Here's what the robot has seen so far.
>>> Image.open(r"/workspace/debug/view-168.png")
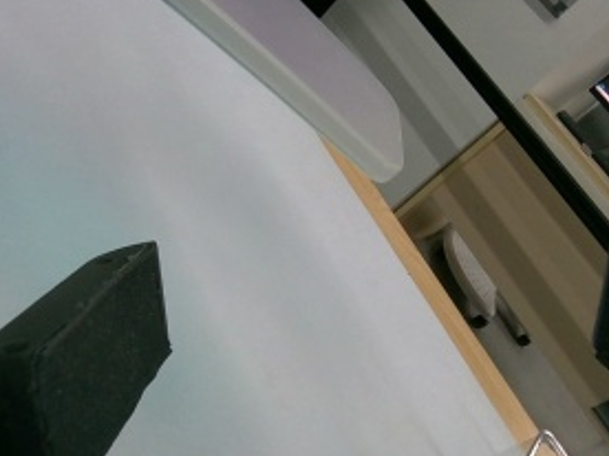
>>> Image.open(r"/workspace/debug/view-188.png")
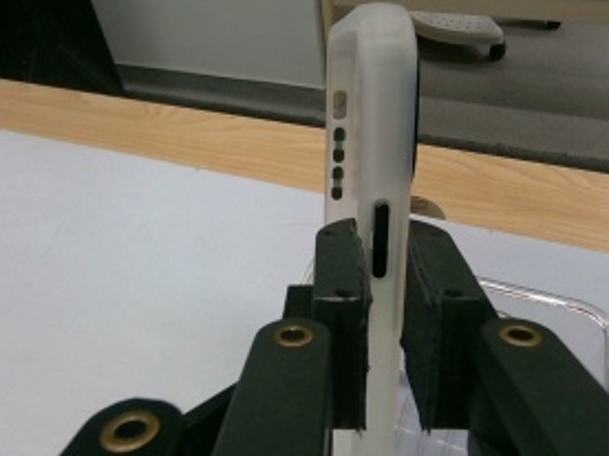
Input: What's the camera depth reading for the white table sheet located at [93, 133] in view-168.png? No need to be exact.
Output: 303 mm
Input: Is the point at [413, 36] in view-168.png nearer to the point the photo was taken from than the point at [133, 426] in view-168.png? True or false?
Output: False
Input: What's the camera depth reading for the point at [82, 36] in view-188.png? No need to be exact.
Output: 1361 mm
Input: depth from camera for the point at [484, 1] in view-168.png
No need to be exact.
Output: 1326 mm
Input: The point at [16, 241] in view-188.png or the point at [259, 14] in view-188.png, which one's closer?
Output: The point at [16, 241] in view-188.png
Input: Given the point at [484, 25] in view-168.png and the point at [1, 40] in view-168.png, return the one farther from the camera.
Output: The point at [484, 25] in view-168.png
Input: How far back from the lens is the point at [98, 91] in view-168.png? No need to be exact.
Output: 331 mm
